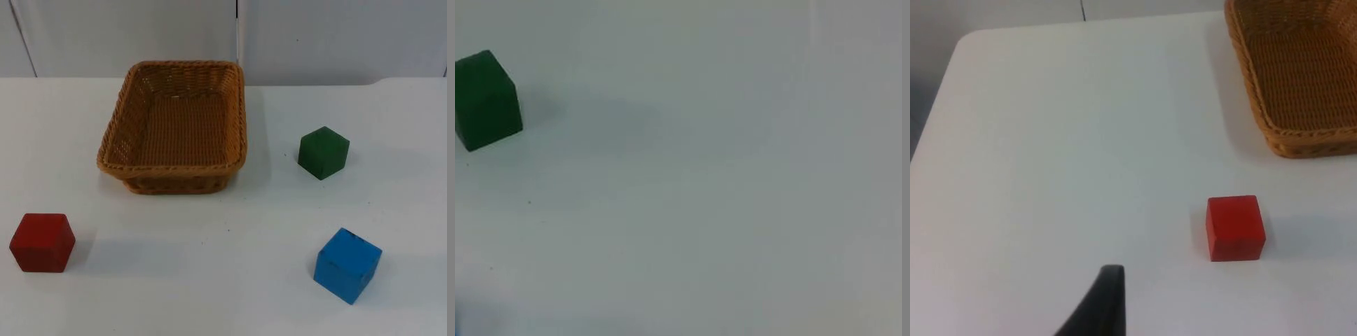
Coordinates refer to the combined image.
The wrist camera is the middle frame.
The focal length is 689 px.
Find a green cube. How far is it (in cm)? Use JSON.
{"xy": [476, 99], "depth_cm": 51.4}
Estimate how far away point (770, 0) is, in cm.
65.4
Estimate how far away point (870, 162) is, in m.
0.529
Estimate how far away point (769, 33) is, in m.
0.625
